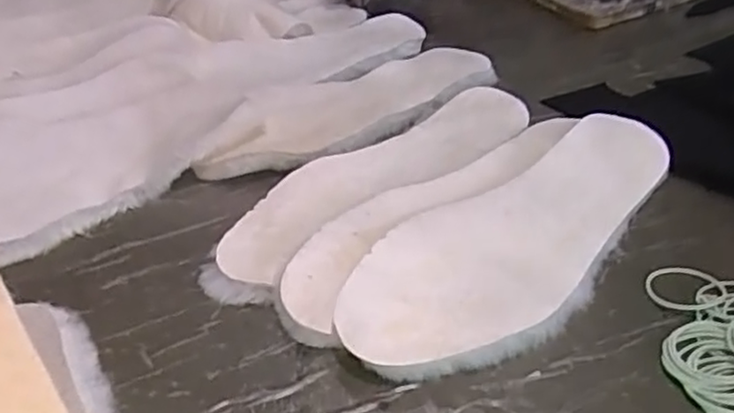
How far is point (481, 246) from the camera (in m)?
0.41
